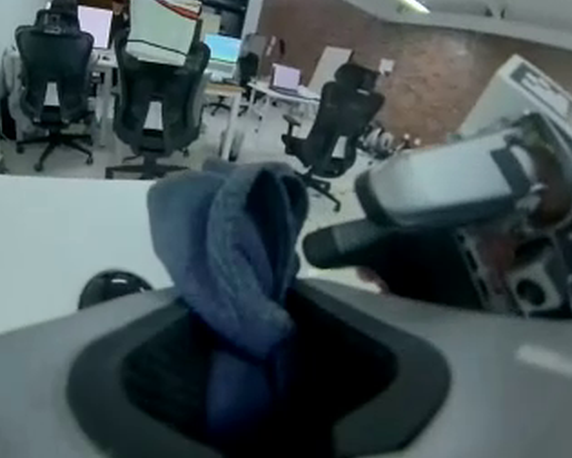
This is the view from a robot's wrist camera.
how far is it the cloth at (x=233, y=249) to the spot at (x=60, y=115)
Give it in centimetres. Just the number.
201.9
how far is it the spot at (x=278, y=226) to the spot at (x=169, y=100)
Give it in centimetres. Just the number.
150.3
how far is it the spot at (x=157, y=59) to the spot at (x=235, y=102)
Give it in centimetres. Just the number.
101.6
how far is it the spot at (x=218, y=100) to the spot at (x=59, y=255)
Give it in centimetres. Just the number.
422.6
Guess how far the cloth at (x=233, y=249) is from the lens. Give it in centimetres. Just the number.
8.4
